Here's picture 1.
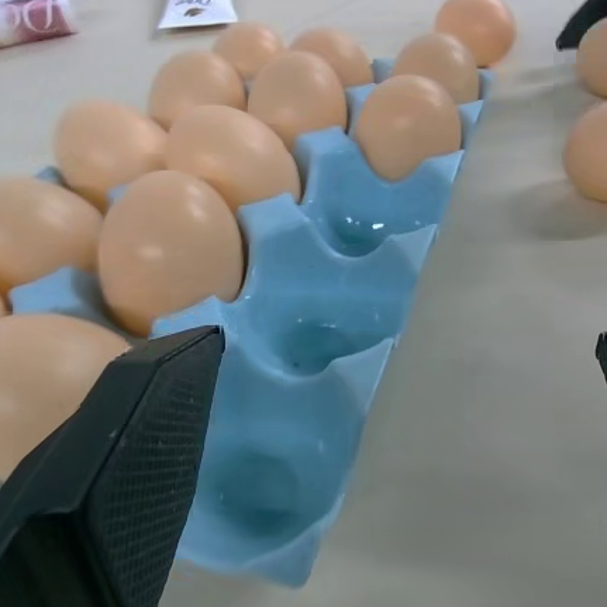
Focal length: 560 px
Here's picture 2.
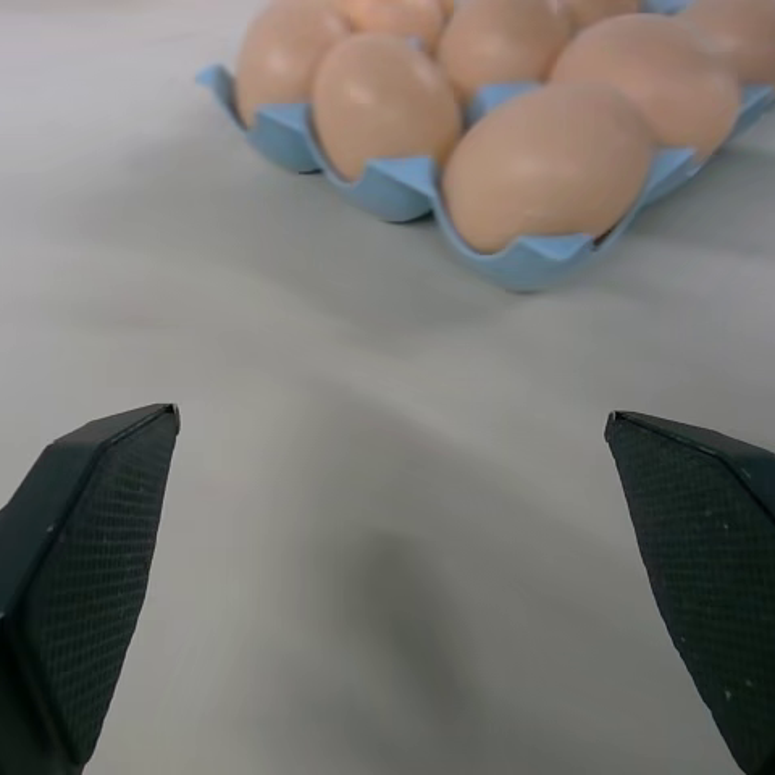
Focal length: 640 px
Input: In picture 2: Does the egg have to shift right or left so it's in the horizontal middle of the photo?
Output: left
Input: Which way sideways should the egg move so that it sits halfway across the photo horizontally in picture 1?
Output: left
